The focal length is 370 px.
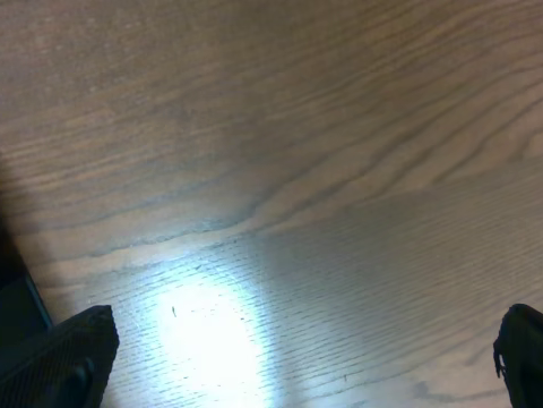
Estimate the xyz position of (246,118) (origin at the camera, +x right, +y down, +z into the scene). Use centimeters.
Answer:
(-1.8, -6.2, 26.6)

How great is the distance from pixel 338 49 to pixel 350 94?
33 millimetres

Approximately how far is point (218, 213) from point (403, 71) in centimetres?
17.3

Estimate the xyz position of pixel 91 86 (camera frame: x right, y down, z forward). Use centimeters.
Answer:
(-12.3, -8.0, 25.5)

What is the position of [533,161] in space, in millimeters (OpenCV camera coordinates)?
(215, -35, 289)

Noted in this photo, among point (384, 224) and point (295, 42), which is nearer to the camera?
point (295, 42)

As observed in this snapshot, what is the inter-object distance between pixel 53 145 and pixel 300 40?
188 mm

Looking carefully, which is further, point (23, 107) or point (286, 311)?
point (286, 311)

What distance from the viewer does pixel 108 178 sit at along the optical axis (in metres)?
0.270

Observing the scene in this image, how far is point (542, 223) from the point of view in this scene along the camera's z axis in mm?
303

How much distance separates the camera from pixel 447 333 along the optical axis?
32.2cm

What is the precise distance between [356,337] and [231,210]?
15.6 centimetres

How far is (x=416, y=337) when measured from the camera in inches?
12.62

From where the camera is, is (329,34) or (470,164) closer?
(329,34)

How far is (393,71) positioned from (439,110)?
0.156 ft

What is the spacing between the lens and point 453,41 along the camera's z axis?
0.860 ft

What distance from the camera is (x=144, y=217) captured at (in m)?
0.279

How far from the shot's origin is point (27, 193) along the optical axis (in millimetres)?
269

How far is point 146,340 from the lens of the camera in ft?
0.994

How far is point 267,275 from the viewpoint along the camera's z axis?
29.7 centimetres

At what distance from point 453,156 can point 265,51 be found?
16.6 cm

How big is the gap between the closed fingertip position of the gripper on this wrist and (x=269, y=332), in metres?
0.227

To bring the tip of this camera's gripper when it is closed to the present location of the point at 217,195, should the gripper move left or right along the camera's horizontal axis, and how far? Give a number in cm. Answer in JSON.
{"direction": "left", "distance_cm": 4.4}

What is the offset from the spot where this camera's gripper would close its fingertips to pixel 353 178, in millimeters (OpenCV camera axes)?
(60, -54, 187)

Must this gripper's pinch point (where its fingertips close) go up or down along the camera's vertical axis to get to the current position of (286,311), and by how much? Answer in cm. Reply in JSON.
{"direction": "down", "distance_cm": 5.4}
